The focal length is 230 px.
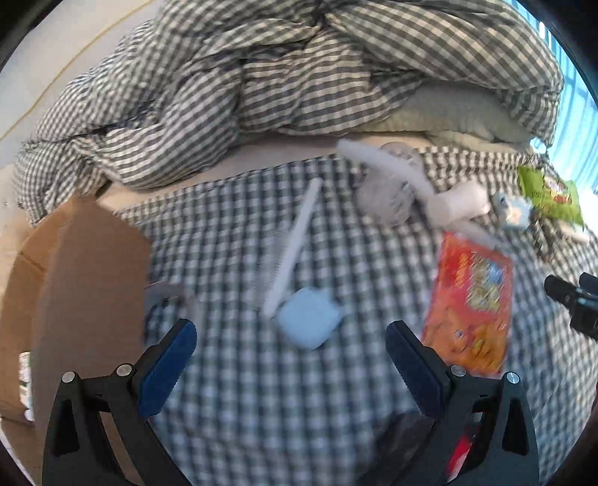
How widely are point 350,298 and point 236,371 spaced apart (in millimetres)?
122

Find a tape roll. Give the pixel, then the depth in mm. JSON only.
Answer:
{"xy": [170, 299], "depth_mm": 227}

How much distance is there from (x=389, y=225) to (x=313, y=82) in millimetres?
209

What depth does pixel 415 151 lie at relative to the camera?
0.222 metres

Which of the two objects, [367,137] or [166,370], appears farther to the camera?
[367,137]

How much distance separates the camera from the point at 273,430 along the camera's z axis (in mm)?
150

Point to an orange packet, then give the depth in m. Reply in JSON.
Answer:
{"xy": [469, 299], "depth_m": 0.172}

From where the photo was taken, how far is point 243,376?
7.08 inches

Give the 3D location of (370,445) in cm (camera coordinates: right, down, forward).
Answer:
(6.3, 15.1, 12.9)

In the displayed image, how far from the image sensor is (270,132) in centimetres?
37.4

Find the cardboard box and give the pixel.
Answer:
[78,299]

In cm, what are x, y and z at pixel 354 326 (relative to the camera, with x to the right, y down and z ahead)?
(5.5, 6.2, 18.8)

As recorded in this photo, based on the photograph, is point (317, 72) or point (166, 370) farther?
point (317, 72)

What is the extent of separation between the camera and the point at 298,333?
0.183m

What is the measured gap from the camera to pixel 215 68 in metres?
0.233

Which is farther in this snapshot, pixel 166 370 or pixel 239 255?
pixel 239 255

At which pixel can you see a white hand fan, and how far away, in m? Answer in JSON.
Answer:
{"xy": [407, 187], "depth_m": 0.199}

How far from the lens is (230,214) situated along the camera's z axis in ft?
0.906

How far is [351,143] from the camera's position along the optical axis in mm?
201

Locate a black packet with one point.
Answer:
[459, 449]

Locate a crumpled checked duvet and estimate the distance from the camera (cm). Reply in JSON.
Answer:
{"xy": [299, 75], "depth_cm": 24.2}

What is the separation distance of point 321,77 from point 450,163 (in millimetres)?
207

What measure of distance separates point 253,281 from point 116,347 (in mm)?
146
